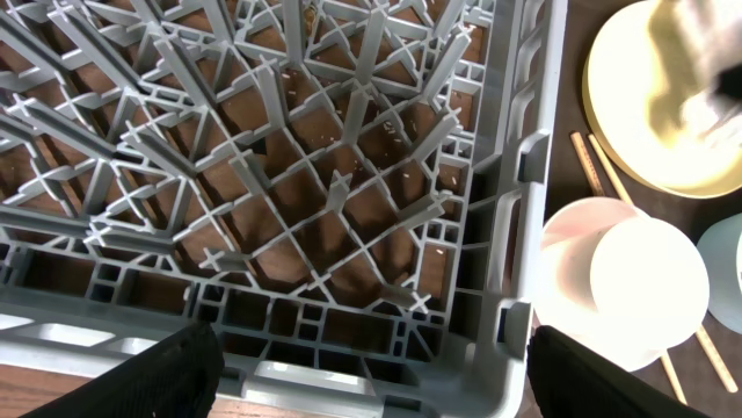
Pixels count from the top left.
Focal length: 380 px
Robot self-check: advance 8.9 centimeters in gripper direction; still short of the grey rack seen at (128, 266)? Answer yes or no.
yes
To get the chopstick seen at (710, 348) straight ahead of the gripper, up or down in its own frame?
down
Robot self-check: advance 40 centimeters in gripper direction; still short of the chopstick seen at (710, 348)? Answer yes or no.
no
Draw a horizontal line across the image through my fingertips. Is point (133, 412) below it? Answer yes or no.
yes
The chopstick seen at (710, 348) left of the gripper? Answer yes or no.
no
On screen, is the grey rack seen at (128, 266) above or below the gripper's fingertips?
above
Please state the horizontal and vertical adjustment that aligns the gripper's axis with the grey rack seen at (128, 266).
left 6.3 inches, down 2.7 inches
